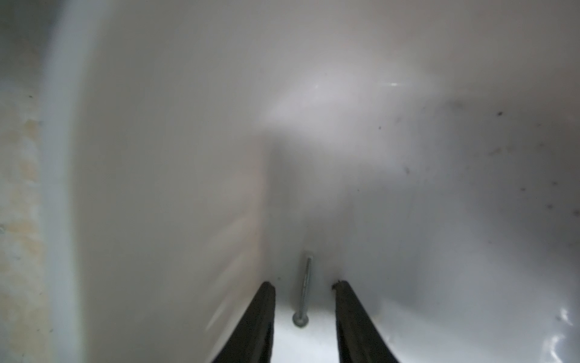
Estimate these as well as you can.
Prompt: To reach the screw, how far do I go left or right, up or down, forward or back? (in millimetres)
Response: The screw is 3 millimeters right, 14 millimeters down and 1 millimeter back.

